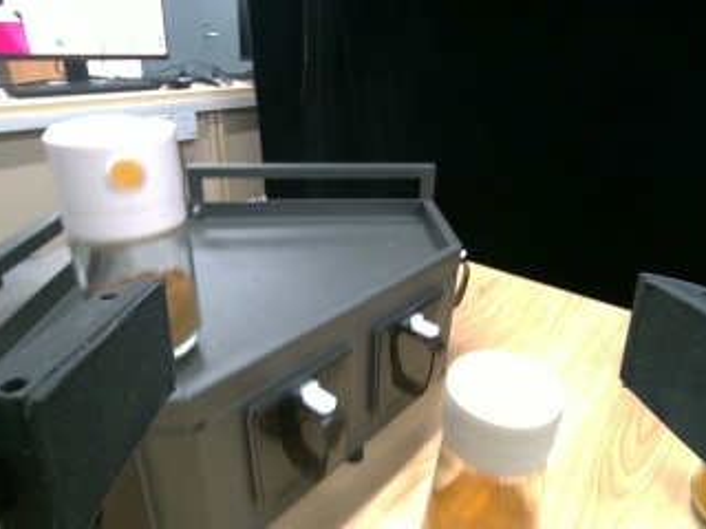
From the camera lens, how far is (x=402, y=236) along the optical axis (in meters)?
0.42

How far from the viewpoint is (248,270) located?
1.182 feet

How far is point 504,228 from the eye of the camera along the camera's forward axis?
1.08 m

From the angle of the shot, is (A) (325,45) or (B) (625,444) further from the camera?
(A) (325,45)

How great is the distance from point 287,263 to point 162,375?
0.28 m

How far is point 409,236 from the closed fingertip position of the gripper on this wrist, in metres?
0.31

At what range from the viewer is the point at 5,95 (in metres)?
1.25

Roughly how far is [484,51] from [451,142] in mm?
203

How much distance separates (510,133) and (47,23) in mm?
1327

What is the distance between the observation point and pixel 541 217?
3.315 feet

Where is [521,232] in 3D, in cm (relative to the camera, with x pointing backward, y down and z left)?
(-105.3, -7.0, -36.8)

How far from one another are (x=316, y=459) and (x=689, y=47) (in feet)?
2.93

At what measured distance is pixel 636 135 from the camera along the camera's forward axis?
857mm

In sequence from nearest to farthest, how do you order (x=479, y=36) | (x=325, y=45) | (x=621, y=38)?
1. (x=621, y=38)
2. (x=479, y=36)
3. (x=325, y=45)

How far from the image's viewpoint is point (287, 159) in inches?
59.48

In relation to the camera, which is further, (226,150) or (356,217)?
(226,150)

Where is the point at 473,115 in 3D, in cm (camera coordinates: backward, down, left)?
(-107.1, -33.2, -26.7)

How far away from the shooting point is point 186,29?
3.26 m

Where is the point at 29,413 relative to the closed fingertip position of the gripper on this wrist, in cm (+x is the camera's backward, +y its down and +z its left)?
(5.7, 1.0, 4.7)

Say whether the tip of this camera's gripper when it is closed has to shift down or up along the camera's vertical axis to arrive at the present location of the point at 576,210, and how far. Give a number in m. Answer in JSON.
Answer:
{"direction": "up", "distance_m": 0.115}

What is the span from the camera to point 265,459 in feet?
0.91

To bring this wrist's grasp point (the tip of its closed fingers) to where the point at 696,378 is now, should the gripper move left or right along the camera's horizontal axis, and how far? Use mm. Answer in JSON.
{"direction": "right", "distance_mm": 50}

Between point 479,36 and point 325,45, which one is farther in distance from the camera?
point 325,45

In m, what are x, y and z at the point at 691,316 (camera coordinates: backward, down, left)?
(-0.081, 0.009, -0.057)

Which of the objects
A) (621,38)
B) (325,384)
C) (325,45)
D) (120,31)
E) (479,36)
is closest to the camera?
(325,384)

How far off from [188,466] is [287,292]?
128 mm

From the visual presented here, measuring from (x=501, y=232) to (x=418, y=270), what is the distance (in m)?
0.82
